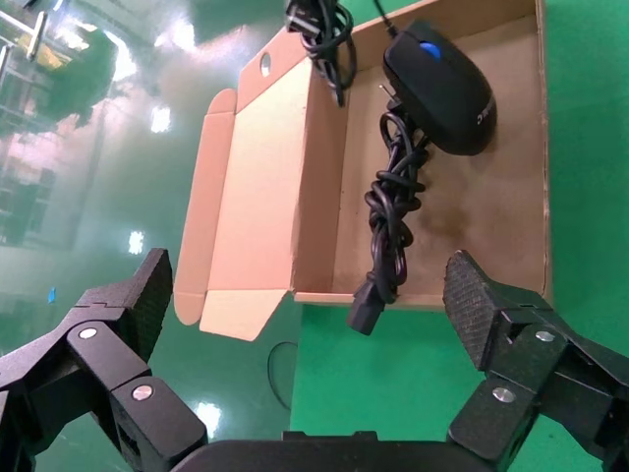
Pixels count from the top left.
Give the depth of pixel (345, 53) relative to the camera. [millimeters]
About 410 mm.
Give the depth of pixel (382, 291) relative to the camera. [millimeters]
About 295 mm.
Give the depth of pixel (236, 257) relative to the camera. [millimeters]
About 458 mm.
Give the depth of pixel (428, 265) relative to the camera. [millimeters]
About 342 mm.
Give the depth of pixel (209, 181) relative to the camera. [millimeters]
About 528 mm.
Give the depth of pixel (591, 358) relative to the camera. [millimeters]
About 105 mm.
